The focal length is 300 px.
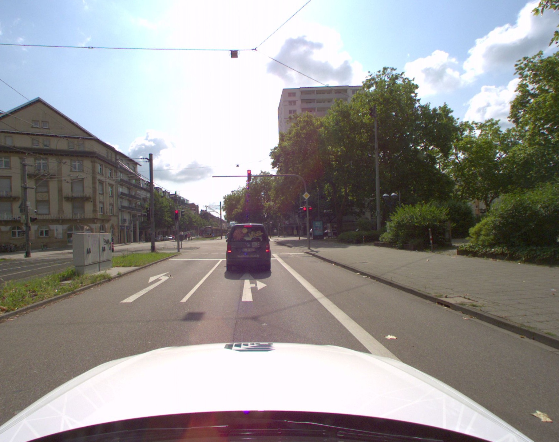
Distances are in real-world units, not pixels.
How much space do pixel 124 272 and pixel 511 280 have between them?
11.3m

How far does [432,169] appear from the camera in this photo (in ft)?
131

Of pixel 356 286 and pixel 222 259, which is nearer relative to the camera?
pixel 356 286

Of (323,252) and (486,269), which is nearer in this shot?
(486,269)

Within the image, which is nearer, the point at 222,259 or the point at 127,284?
the point at 127,284

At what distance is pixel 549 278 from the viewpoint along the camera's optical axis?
779 cm

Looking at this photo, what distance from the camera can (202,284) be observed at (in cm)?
838

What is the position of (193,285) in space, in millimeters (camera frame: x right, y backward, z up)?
(-2450, -8084, -1788)

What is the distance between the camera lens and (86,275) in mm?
8937

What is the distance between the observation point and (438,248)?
16.5 m

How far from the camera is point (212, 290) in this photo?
7.52 meters

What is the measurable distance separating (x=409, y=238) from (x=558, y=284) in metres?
10.3

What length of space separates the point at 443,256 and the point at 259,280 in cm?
847

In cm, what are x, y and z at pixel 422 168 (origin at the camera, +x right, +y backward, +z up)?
(1797, -4103, 663)

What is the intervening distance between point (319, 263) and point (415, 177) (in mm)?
31499

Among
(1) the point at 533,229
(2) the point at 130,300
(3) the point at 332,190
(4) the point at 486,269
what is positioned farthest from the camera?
(3) the point at 332,190

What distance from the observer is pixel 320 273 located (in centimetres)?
1064

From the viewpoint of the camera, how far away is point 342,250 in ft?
61.0

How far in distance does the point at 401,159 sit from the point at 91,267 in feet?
118

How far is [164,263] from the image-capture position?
13938 mm

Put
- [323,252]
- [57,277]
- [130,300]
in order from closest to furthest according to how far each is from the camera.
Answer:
1. [130,300]
2. [57,277]
3. [323,252]

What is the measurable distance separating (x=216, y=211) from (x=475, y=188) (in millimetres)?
45183

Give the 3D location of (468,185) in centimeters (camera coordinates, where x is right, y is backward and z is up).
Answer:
(3483, -6101, 638)
